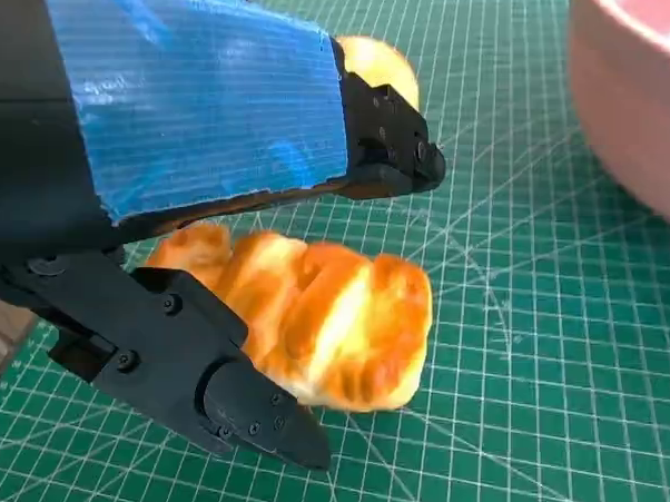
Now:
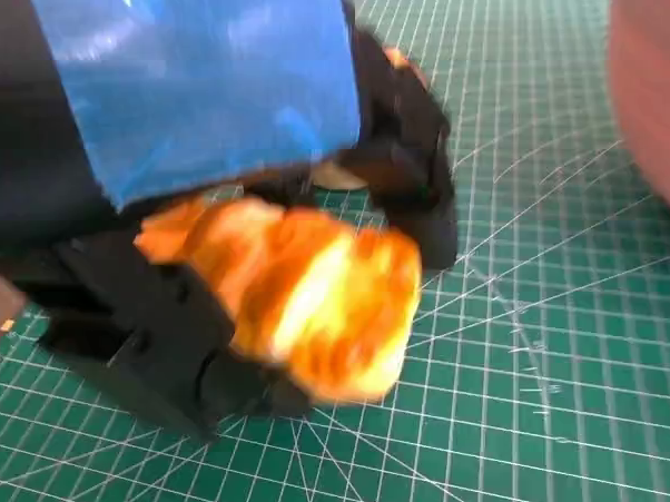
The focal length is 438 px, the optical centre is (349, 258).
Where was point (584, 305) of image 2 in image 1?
[546, 270]
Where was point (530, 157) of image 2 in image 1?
[505, 139]
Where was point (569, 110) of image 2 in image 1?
[542, 95]
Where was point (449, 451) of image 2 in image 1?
[430, 391]
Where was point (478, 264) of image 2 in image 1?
[456, 236]
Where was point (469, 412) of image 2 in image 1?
[447, 360]
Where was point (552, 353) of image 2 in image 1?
[517, 310]
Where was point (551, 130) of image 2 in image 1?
[525, 114]
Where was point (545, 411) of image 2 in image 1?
[510, 357]
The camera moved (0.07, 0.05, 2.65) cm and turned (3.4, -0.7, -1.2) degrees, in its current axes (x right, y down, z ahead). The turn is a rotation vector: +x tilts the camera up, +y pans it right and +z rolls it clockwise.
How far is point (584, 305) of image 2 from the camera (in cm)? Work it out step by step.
In image 1: (546, 270)
Lens distortion: small
Corrected for the turn = (546, 270) rotated by (-3.4, 0.7, 1.2) degrees = (553, 300)
Parallax in x = 553 - 584 = -31 px
Pixels from centre = 553 - 349 = 204 px
Depth = (focal length * move right - pixels from centre * move ahead) / parallax = (438 * 0.07 - 204 * 2.65) / (-31) = (30.66 - 540.6) / (-31) = -509.94 / (-31) = 16.4 cm
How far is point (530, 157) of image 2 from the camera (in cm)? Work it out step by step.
In image 1: (505, 139)
Lens distortion: small
Corrected for the turn = (505, 139) rotated by (-3.4, 0.7, 1.2) degrees = (511, 169)
Parallax in x = 511 - 530 = -19 px
Pixels from centre = 511 - 349 = 162 px
Depth = (focal length * move right - pixels from centre * move ahead) / parallax = (438 * 0.07 - 162 * 2.65) / (-19) = (30.66 - 429.3) / (-19) = -398.64 / (-19) = 21.0 cm
